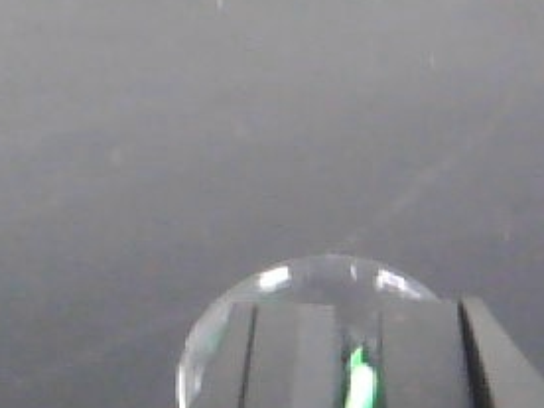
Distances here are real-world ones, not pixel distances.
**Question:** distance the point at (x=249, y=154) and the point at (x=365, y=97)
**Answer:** approx. 48 mm

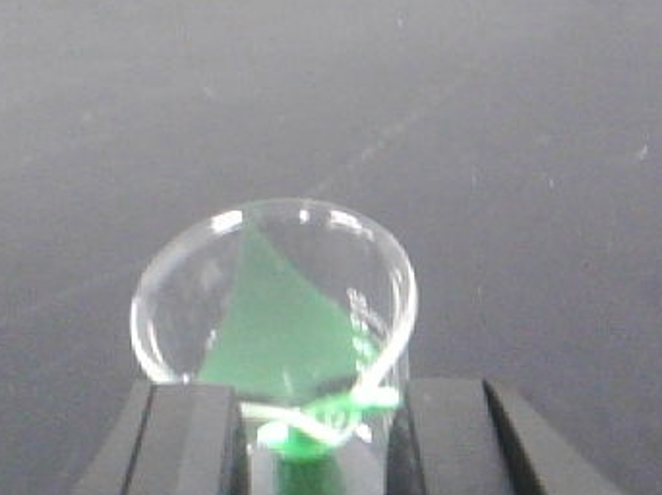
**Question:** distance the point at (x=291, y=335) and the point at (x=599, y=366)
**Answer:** approx. 72 mm

